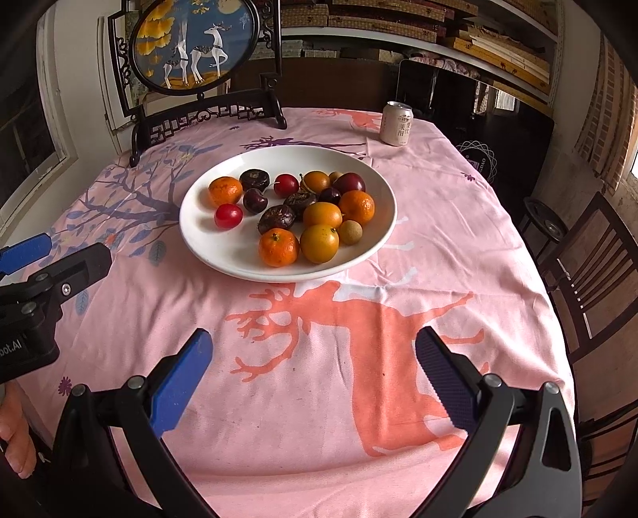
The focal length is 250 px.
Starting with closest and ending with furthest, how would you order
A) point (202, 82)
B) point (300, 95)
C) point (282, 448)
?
point (282, 448), point (202, 82), point (300, 95)

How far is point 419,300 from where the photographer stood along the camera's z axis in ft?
0.723

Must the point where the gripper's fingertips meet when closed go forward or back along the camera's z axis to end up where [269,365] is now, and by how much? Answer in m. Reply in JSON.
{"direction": "forward", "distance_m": 0.052}

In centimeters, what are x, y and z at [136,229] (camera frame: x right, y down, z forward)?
(-25.5, -4.4, 28.0)

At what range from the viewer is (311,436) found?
0.475 feet

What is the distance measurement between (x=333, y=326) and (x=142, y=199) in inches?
14.45

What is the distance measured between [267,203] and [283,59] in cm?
108.4

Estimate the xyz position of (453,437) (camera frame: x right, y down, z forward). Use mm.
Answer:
(102, 132, 125)

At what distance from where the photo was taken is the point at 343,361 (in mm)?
185

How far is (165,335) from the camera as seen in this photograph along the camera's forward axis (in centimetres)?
18.9

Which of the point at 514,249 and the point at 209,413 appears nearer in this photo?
the point at 209,413

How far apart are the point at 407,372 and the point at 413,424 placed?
0.150 ft

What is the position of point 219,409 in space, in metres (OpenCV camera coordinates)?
(-0.074, 0.115, 0.154)

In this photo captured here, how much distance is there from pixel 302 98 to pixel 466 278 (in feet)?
3.770

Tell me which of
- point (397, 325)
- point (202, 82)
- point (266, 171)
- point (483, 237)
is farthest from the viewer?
point (202, 82)

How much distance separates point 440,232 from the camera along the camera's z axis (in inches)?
11.02

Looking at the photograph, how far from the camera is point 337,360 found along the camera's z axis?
0.185m

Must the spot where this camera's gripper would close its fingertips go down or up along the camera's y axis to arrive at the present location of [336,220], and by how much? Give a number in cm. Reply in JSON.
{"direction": "up", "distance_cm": 7.7}

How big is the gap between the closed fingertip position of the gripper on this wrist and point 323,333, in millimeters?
76

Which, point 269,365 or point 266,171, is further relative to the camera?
point 266,171

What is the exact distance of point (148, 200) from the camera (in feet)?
1.071

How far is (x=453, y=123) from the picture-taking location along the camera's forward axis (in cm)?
201.0

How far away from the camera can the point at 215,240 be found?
0.254m

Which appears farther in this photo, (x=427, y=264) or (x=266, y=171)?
(x=266, y=171)

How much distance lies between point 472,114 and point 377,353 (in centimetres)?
265.0

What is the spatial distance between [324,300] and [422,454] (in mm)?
157

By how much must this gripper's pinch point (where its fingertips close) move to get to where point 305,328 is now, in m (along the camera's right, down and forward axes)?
(-0.010, 0.022, 0.074)
